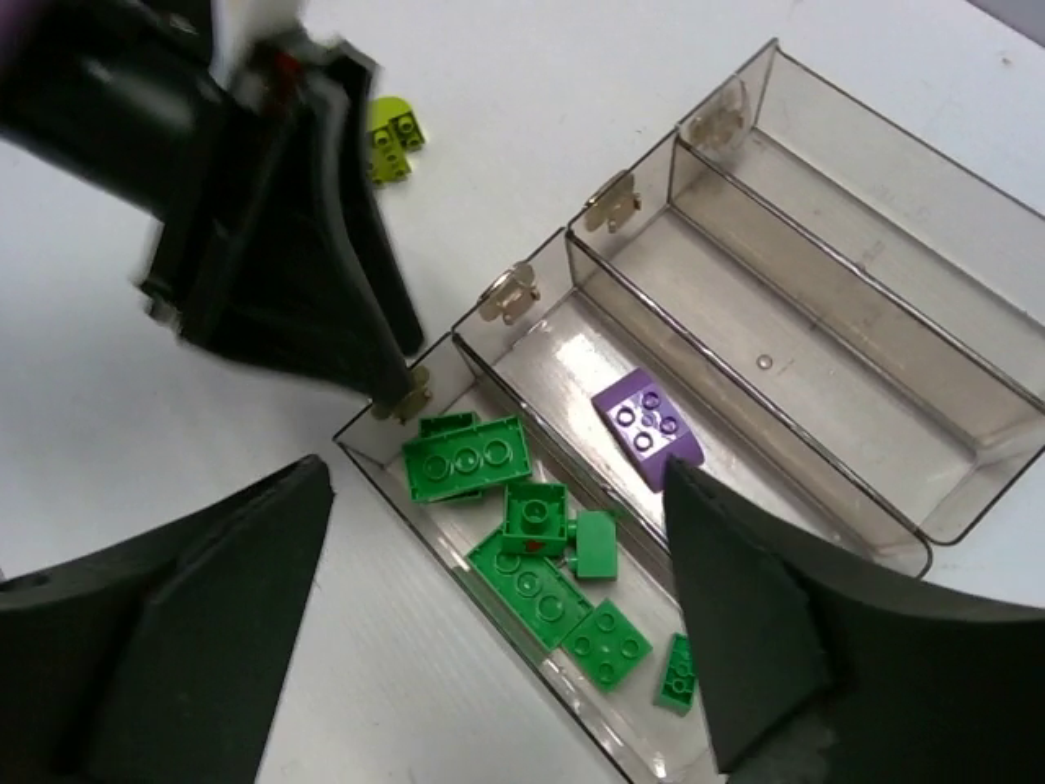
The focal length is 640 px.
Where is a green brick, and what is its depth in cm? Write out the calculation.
Position in the image: (451, 464)
Opposite edges: (407, 474), (526, 445)
Size in pixels = √((526 - 407)² + (474 - 445)²) = 122 px
True size ≈ 6.3 cm
Depth = focal length × true size / size in pixels = 640 × 6.3 / 122 = 33.0 cm
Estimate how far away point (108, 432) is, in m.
0.408
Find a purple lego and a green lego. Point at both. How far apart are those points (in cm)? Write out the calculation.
Purple lego: pixel (644, 420), depth ≈ 33.5 cm
Green lego: pixel (608, 645), depth ≈ 30.6 cm
Gap across the image ≈ 11.0 cm
Depth gap = 33.5 - 30.6 = 2.9 cm
Total distance = √(gap across the image² + depth gap²) = √(11.0² + 2.9²) = 11.4 cm
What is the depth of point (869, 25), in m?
0.412
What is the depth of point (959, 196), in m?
0.323
